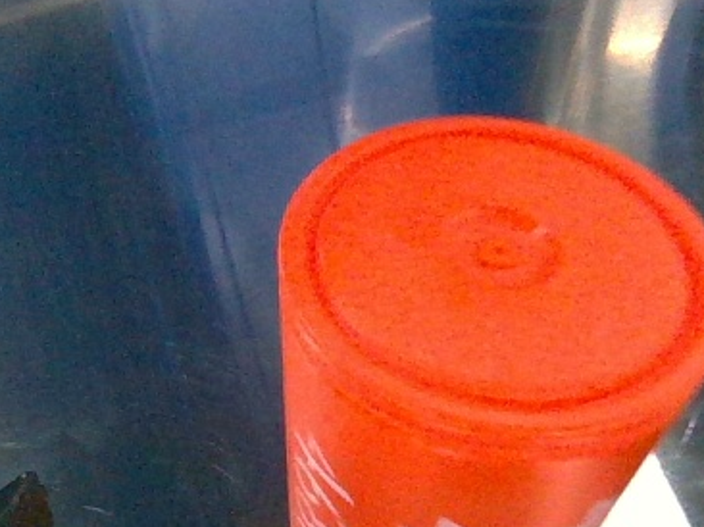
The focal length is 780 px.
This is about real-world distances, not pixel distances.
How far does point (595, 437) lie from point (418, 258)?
2.4 cm

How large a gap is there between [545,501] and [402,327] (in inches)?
1.00

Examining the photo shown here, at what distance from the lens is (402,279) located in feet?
0.252

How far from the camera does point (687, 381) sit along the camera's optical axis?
2.97 inches

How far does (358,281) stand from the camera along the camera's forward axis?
7.7 cm

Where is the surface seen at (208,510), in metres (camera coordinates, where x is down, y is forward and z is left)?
(0.049, 0.148, 0.028)

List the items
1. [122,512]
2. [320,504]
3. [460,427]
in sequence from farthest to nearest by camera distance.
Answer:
[122,512], [320,504], [460,427]

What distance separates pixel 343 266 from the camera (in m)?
0.078

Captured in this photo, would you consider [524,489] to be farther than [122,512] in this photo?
No

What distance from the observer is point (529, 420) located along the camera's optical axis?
7.0 centimetres

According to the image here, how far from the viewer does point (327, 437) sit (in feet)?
0.265

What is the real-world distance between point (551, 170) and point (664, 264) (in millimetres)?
16

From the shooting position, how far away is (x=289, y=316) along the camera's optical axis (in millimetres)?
79

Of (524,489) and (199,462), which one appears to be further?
(199,462)

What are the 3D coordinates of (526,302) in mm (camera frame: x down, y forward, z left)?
(4, 76, -17)

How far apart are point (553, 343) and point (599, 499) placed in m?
0.025

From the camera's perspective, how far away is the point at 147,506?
0.489ft

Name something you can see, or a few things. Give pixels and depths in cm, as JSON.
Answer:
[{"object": "capacitor", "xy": [493, 395], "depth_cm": 7.0}]
